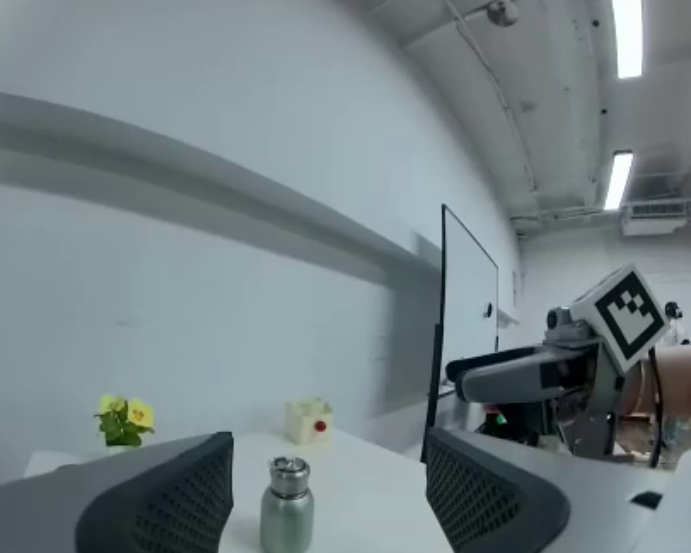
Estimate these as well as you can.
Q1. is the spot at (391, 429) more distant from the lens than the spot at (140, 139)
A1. yes

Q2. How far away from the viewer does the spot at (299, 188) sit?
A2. approx. 76.3 cm

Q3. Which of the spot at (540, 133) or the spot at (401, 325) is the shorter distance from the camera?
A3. the spot at (401, 325)

